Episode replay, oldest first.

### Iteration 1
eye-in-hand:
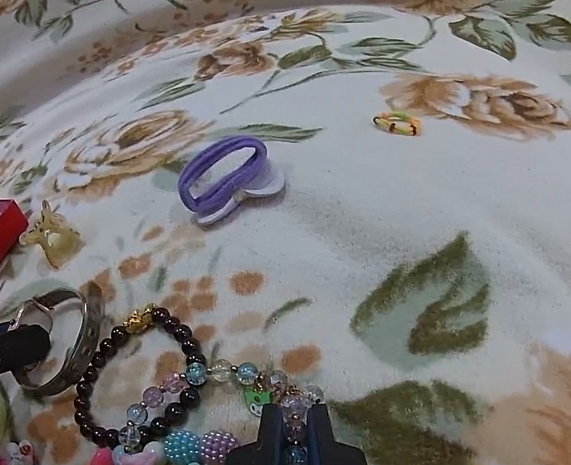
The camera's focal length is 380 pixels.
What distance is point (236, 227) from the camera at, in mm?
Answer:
185 millimeters

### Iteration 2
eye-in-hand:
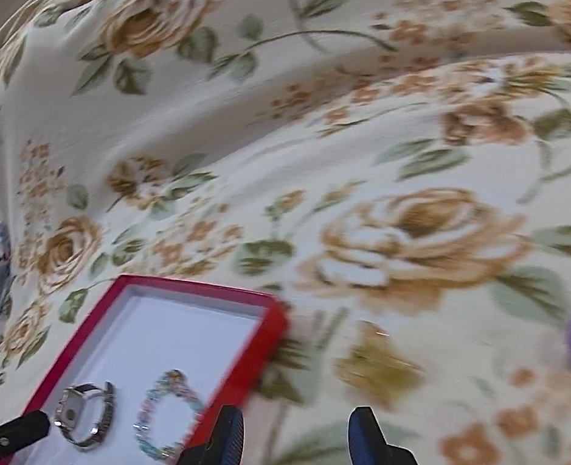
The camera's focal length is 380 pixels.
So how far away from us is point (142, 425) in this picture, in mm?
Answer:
232 millimeters
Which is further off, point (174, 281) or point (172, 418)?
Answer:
point (174, 281)
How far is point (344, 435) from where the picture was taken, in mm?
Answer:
167 millimeters
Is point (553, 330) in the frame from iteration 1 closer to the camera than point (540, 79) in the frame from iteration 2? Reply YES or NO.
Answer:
YES

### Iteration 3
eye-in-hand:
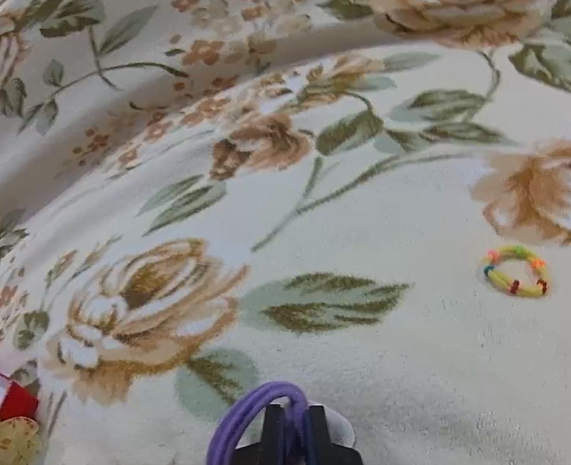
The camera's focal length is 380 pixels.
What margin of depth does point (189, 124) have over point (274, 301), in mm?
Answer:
191 millimeters
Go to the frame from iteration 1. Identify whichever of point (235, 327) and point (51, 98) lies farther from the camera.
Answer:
point (51, 98)

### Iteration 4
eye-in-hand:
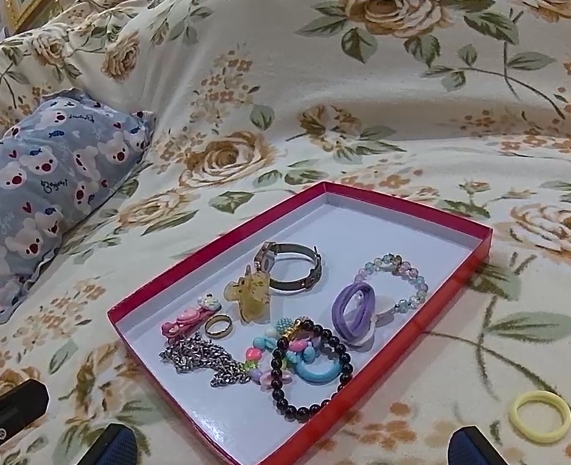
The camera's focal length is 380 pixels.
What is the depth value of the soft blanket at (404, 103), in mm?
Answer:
543 millimeters
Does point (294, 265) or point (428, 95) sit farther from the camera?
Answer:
point (428, 95)
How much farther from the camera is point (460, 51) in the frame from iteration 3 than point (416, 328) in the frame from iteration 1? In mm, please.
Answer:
179 millimeters

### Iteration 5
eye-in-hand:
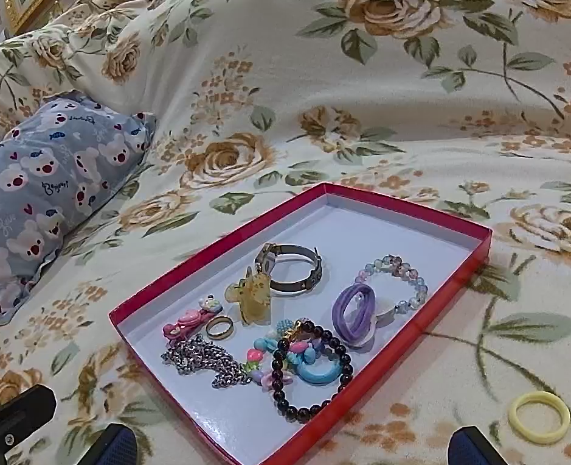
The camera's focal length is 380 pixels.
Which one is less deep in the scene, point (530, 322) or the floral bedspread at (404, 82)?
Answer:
point (530, 322)
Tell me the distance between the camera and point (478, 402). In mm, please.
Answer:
183 millimeters
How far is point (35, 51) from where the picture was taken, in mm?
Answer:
750 millimeters
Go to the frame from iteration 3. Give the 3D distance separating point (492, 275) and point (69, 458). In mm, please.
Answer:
225 millimeters
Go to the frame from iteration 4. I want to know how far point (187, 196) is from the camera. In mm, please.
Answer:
625 millimeters
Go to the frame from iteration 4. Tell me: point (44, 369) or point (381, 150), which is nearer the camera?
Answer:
point (44, 369)
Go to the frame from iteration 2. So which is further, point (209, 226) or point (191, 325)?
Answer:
point (209, 226)
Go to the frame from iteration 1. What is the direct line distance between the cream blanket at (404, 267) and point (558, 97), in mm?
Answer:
269 millimeters
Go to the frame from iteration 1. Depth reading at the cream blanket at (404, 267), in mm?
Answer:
148 millimeters
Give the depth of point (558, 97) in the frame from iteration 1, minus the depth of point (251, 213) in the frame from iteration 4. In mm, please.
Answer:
-243 millimeters
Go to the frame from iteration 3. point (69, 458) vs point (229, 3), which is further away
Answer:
point (229, 3)
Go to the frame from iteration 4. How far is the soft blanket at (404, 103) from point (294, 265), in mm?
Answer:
352 millimeters
